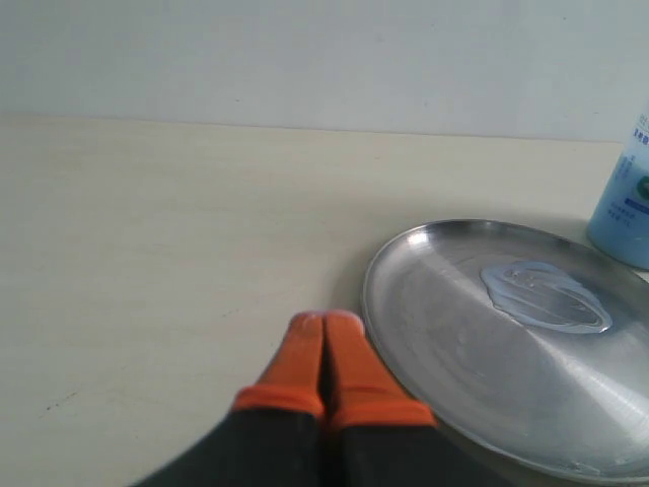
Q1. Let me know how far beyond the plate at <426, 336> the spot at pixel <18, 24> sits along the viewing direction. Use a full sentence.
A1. The spot at pixel <18, 24> is farther from the camera than the plate at <426, 336> by 0.194m.

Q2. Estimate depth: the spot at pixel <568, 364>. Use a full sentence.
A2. The spot at pixel <568, 364> appears at a camera distance of 0.364m.

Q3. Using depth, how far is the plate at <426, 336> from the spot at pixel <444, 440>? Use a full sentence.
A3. A straight line from the plate at <426, 336> to the spot at pixel <444, 440> would be 0.310m long.

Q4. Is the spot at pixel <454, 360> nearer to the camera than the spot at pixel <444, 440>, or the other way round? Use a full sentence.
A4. Between the spot at pixel <444, 440> and the spot at pixel <454, 360>, the one that comes first in depth is the spot at pixel <444, 440>.

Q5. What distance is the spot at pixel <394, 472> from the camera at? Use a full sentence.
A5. The spot at pixel <394, 472> has a depth from the camera of 0.062m.

